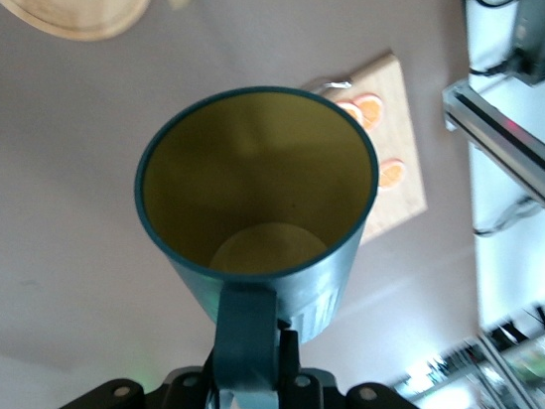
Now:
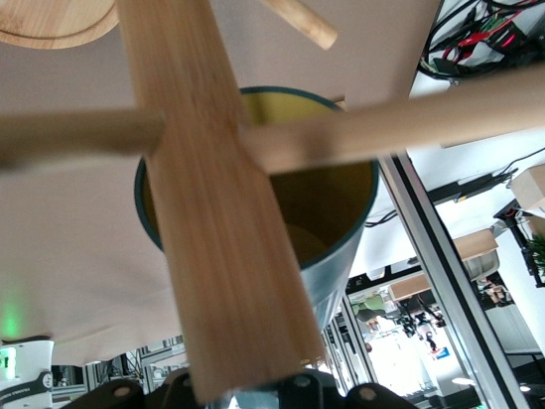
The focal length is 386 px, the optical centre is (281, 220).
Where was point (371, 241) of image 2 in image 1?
[501, 263]
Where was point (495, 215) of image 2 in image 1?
out of view
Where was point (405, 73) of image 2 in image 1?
[450, 6]
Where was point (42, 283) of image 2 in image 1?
[154, 336]
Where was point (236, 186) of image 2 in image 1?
moved
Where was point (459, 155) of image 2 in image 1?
out of view
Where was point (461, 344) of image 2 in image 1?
out of view
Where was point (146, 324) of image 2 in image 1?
hidden
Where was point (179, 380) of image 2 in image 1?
on the gripper
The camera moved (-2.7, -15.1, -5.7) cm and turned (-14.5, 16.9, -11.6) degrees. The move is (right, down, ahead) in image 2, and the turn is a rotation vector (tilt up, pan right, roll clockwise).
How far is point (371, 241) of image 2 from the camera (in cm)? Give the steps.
In image 1: (501, 263)
Lens distortion: small
Without the rotation = (501, 263) rotated by (14.5, -16.9, 11.6) degrees = (366, 193)
Parallax in y = 193 - 241 = -48 px
Pixels from centre = 193 - 220 = -27 px
Depth = (focal length * move down - pixels from centre * move ahead) / parallax = (386 * (-15.1) - (-27) * (-5.7)) / (-48) = (-5828.6 - 153.9) / (-48) = -5982.5 / (-48) = 124.6 cm
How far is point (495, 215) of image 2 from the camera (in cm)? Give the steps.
In image 1: out of view, so can't triangulate
Depth: about 150.5 cm
